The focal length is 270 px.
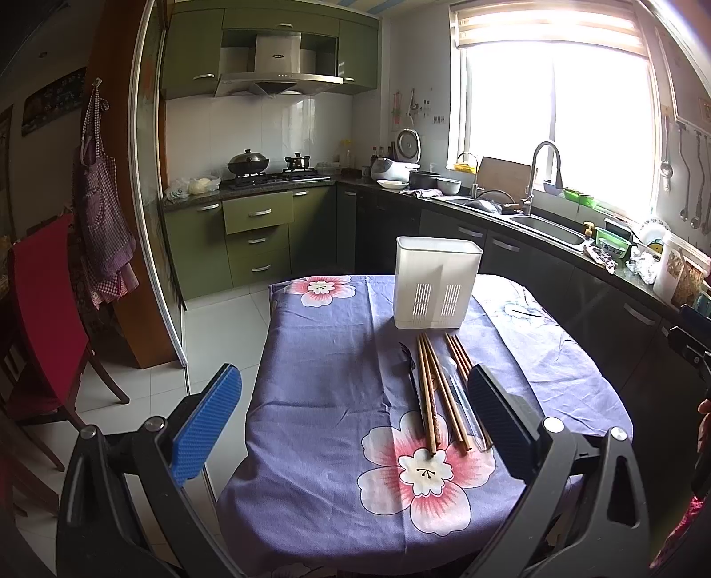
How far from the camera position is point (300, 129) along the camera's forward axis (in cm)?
216.0

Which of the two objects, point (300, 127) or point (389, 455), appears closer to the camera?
point (389, 455)

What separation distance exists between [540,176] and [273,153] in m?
2.10

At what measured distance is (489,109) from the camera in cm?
142.2

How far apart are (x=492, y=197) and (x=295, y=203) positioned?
4.391 feet

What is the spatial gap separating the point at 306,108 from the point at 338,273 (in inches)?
62.22

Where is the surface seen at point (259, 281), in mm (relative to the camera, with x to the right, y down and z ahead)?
(-724, -79, 2045)

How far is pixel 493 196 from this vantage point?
1402 millimetres

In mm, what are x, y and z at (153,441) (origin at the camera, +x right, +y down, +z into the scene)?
(-60, 45, 56)

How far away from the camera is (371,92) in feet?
6.61

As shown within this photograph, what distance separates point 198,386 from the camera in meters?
1.21

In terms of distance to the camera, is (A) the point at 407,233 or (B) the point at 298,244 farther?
(B) the point at 298,244

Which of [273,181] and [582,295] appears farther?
[273,181]

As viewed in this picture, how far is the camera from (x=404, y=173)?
5.554ft

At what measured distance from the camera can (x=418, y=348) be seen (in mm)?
456

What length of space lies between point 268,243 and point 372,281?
4.787ft

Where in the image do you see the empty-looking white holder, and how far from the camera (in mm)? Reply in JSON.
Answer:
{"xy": [438, 289], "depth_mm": 462}

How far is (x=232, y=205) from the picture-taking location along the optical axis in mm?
1573
